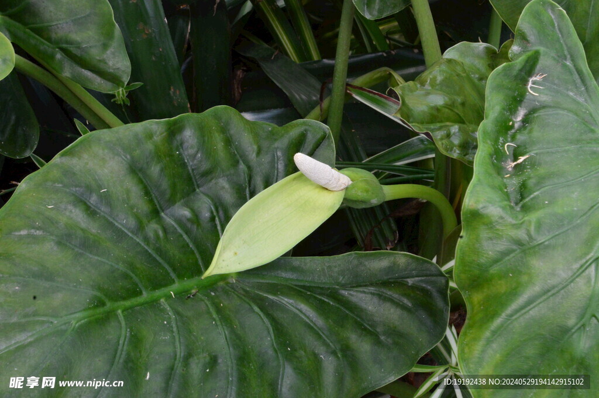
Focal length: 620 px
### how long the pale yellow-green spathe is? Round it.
5 in

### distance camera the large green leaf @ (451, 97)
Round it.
23 in

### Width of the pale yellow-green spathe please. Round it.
2 in

